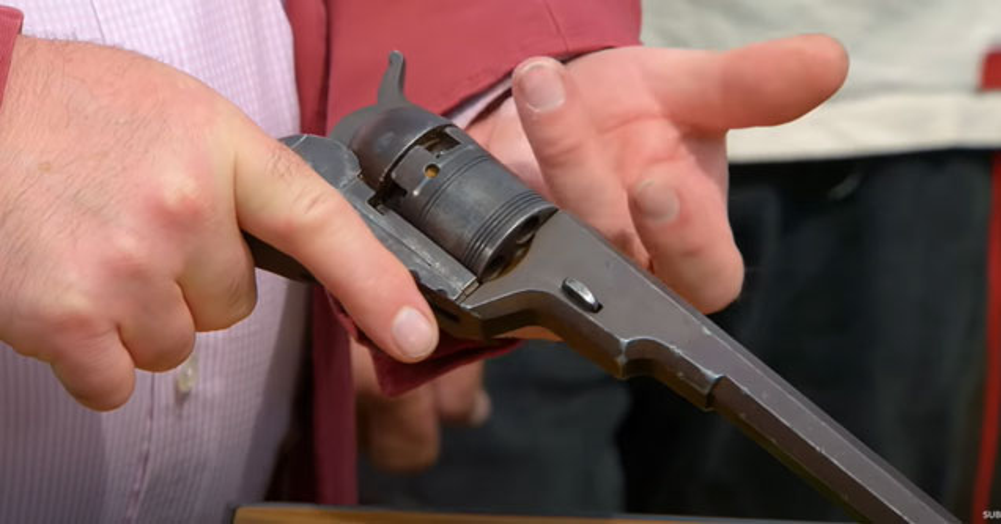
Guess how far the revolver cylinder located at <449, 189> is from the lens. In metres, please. around 0.531 m
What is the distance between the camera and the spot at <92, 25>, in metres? around 0.606 m
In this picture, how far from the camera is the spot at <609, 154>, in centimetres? around 59.7 cm
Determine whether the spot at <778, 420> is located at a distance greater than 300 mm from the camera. yes
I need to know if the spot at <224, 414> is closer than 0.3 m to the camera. no
